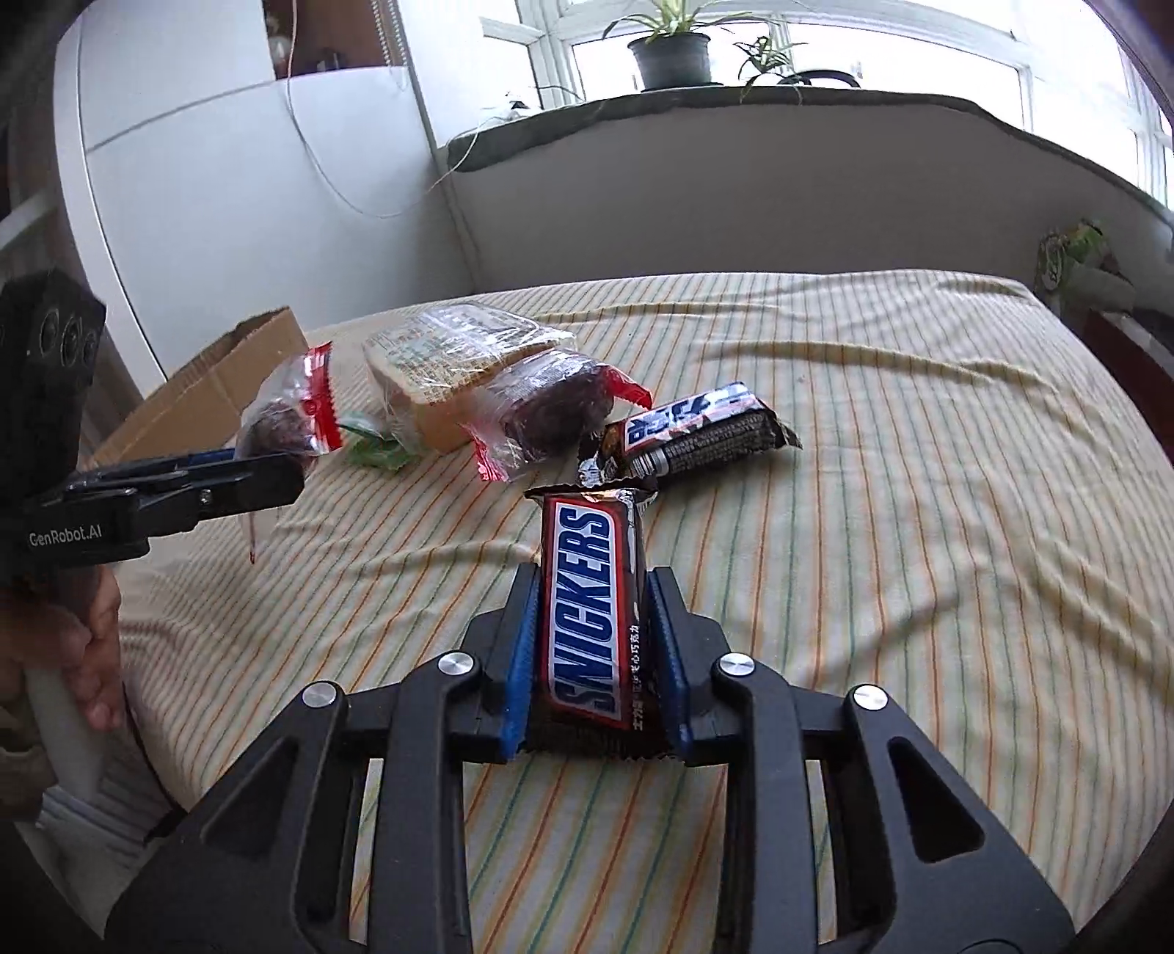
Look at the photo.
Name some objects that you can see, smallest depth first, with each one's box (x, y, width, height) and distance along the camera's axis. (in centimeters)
- plastic wrapped bread: [363, 302, 212, 151]; 20.7 cm
- green plastic package: [339, 414, 79, 59]; 22.2 cm

